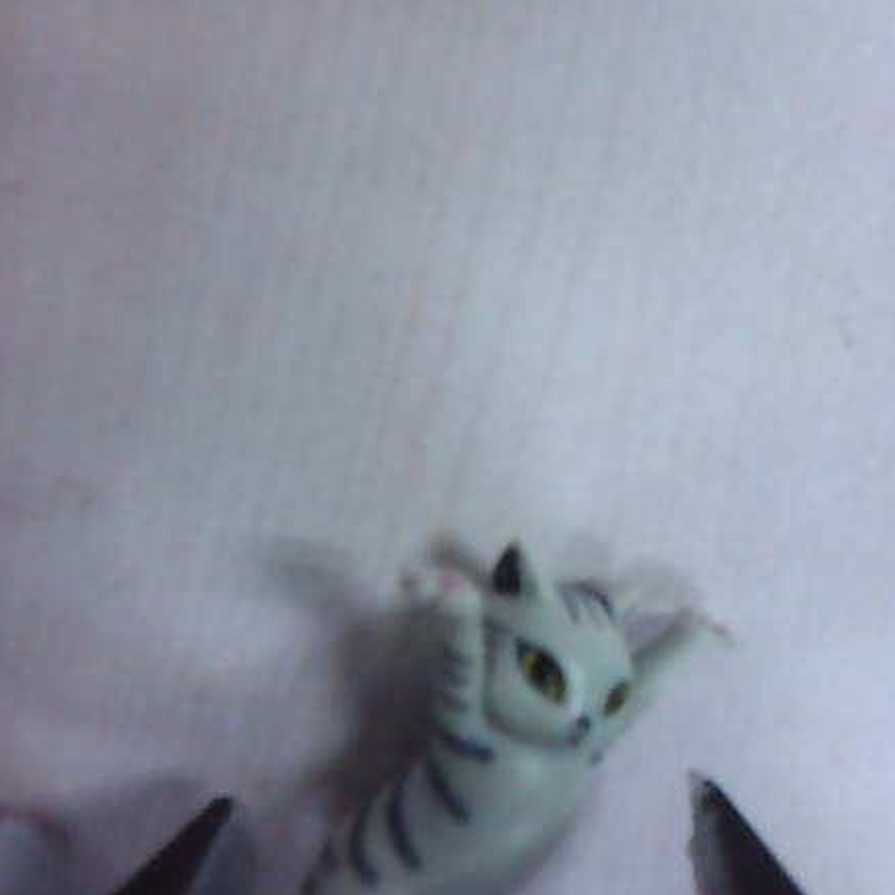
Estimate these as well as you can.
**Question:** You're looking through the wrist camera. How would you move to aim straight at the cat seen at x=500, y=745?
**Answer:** 0.003 meters right; 0.006 meters up

